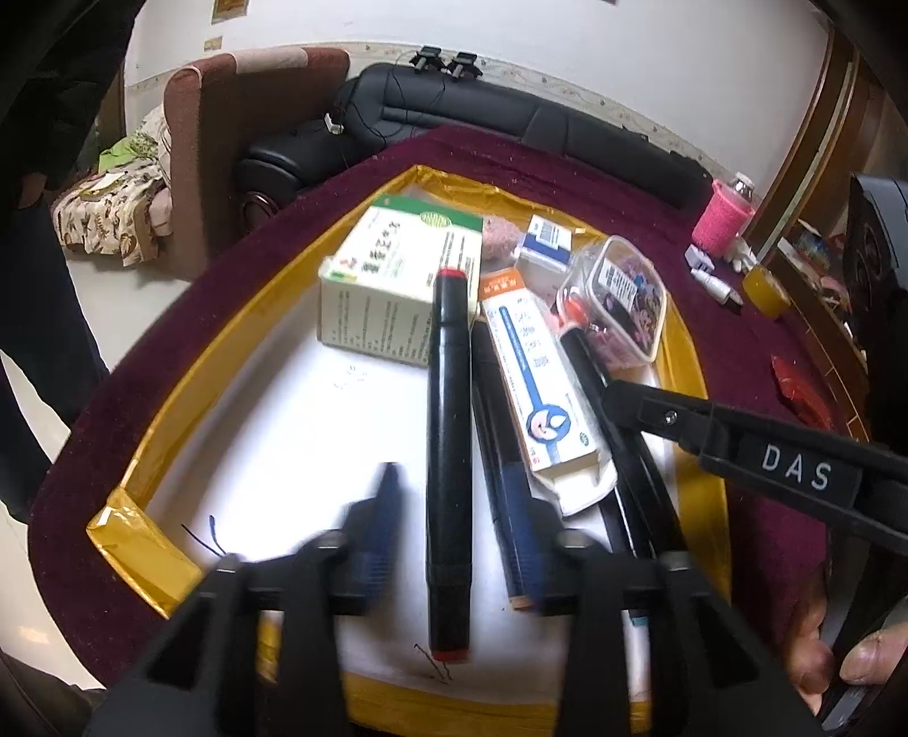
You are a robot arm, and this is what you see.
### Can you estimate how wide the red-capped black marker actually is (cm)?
1.4 centimetres

